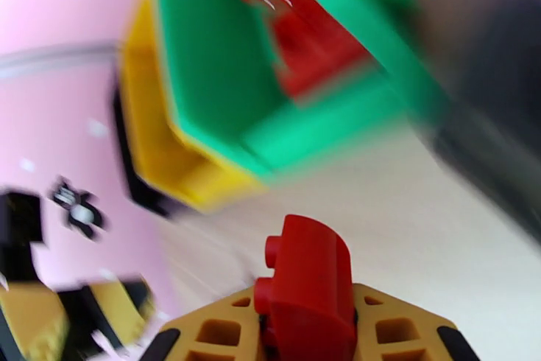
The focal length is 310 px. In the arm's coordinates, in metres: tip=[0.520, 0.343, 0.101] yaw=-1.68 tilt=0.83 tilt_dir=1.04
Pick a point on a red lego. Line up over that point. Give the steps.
Red lego: pixel (309, 275)
Spot straight below the gripper: (427, 217)
Error right in the image ≈ 0.016 m (measured in the arm's xy plane; from this camera angle, the point appears left of the landing spot)
Error up in the image ≈ 0.026 m (measured in the arm's xy plane; from this camera angle, the point appears below the landing spot)
Image right, in the arm's axes = (cos(yaw), sin(yaw)) = (cos(-1.68), sin(-1.68)) = (-0.109, -0.994)
Image up, in the arm's axes = (-sin(yaw), cos(yaw)) = (0.994, -0.109)
Move = error right × image right + error up × image up = 0.016 × (-0.109, -0.994) + 0.026 × (0.994, -0.109) = (0.024, -0.019) m
New position = tip + move = (0.520, 0.343) + (0.024, -0.019) = (0.544, 0.324) m
Length of the move = √(0.024² + (-0.019)²) = 0.031 m
Lined up before moving (within 0.02 m)? 0.031 ≥ 0.02, so no
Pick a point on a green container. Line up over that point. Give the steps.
Green container: pixel (221, 61)
Spot straight below the gripper: (427, 217)
Error right in the image ≈ -0.114 m
Error up in the image ≈ 0.084 m
Image right, in the arm's axes = (cos(yaw), sin(yaw)) = (cos(-1.68), sin(-1.68)) = (-0.109, -0.994)
Image up, in the arm's axes = (-sin(yaw), cos(yaw)) = (0.994, -0.109)
Move = error right × image right + error up × image up = -0.114 × (-0.109, -0.994) + 0.084 × (0.994, -0.109) = (0.096, 0.104) m
New position = tip + move = (0.520, 0.343) + (0.096, 0.104) = (0.616, 0.447) m
Length of the move = √(0.096² + 0.104²) = 0.142 m
Lined up before moving (within 0.02 m)? 0.142 ≥ 0.02, so no
